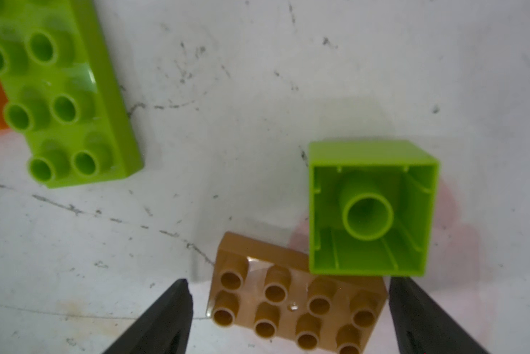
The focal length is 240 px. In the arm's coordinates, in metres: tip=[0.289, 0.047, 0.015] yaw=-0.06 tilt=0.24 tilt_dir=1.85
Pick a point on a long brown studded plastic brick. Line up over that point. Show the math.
Long brown studded plastic brick: pixel (268, 296)
Going straight down, the gripper lands at: (289, 291)
Offset right in the picture ≈ -0.007 m
Offset up in the picture ≈ 0.004 m
Picture right, in the arm's axes = (cos(yaw), sin(yaw)) = (cos(-0.06), sin(-0.06)) = (0.998, -0.060)
Picture up, in the arm's axes = (-sin(yaw), cos(yaw)) = (0.060, 0.998)
Move = offset right × picture right + offset up × picture up = -0.007 × (0.998, -0.060) + 0.004 × (0.060, 0.998) = (-0.007, 0.004) m
Goal = tip + move = (0.289, 0.047) + (-0.007, 0.004) = (0.282, 0.051) m
Distance to move = √((-0.007)² + 0.004²) = 0.008 m
Lined up before the move (within 0.02 m)? 0.008 < 0.02, so yes
